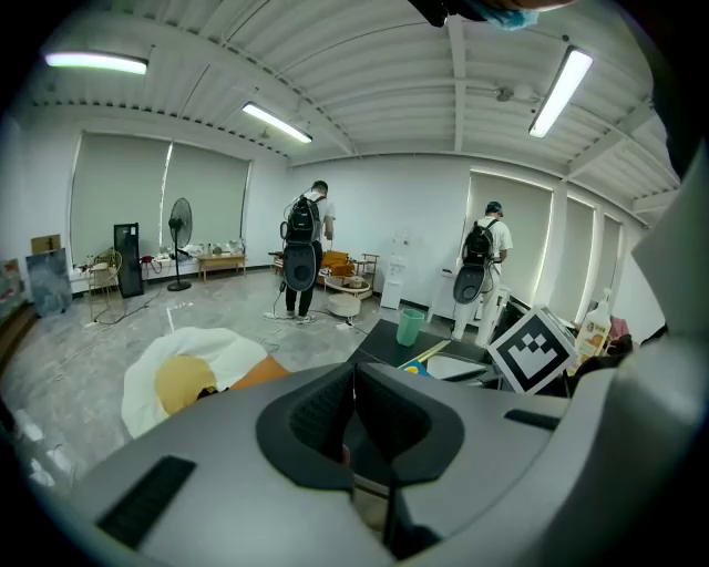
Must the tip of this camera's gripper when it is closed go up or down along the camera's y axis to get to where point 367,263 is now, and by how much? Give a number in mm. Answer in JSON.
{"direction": "up", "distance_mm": 404}

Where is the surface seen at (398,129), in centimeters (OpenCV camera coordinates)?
(73.4, -255.7, 217.4)

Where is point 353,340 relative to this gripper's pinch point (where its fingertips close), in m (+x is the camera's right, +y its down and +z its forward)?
(-0.012, 0.588, 1.656)

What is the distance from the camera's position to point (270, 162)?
3503 millimetres

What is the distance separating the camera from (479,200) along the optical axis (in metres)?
2.349

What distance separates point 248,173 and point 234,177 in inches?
14.79

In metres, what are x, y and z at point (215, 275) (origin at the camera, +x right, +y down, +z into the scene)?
(-3.140, -0.150, 3.163)

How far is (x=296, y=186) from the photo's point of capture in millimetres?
3999

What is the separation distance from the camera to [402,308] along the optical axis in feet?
9.608

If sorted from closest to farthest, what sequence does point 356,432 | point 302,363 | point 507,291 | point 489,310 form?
point 356,432
point 302,363
point 489,310
point 507,291

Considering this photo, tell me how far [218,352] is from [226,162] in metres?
4.173

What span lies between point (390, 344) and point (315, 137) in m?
4.014

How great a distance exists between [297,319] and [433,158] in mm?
3511

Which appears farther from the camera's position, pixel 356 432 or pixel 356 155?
pixel 356 155

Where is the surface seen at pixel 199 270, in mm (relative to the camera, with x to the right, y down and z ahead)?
(-3221, -231, 2770)

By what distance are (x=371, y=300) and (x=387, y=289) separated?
16.29 inches

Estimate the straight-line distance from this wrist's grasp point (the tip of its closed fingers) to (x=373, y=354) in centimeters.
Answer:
33.4

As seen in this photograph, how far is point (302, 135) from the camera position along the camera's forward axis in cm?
214.6

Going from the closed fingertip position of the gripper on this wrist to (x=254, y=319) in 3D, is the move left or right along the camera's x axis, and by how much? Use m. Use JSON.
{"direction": "left", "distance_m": 1.225}

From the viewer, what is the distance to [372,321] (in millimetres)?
2258

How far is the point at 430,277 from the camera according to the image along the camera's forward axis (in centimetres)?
289.0

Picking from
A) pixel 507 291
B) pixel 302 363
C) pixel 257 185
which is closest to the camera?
pixel 302 363

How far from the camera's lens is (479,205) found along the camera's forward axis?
2366 mm

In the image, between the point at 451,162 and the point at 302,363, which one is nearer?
the point at 302,363

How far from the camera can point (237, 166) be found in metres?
2.985

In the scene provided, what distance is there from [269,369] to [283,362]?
55.0cm
